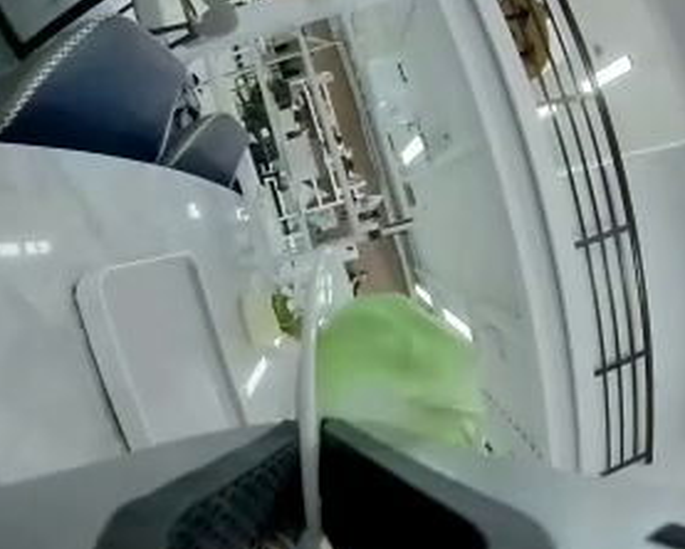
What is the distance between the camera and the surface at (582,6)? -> 3.176 m
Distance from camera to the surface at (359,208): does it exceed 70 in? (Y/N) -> Y
